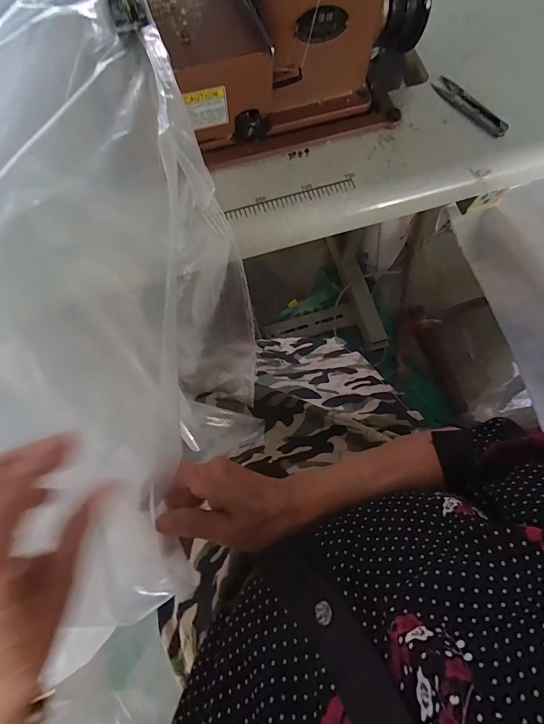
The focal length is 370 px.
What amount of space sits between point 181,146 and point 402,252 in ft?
3.310

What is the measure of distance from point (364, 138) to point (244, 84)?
146mm

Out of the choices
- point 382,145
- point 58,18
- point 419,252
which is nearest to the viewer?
point 58,18

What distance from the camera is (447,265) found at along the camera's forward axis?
117.3 cm

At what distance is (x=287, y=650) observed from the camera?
0.227m

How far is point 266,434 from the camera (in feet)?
1.610

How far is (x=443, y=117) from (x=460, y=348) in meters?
0.788

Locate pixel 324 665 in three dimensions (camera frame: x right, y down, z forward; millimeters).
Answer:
(30, 176, 218)

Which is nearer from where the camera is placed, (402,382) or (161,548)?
(161,548)

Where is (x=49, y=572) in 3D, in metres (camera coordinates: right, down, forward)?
(-0.110, 0.104, 0.185)

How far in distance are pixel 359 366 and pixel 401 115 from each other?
0.358 m

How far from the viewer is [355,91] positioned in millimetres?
414

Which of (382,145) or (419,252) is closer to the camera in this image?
(382,145)

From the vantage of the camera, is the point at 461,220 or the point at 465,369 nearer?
the point at 461,220

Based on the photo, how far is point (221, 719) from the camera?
22.2cm

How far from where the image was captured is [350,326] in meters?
1.073

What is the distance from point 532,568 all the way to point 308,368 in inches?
18.03

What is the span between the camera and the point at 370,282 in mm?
1133

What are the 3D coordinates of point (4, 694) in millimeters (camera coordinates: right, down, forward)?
(-125, 156, 175)

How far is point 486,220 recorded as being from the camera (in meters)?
0.651

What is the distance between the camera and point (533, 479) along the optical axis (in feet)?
0.861

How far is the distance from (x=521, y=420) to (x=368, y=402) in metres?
0.574

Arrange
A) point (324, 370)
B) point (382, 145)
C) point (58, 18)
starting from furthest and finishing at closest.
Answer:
1. point (324, 370)
2. point (382, 145)
3. point (58, 18)
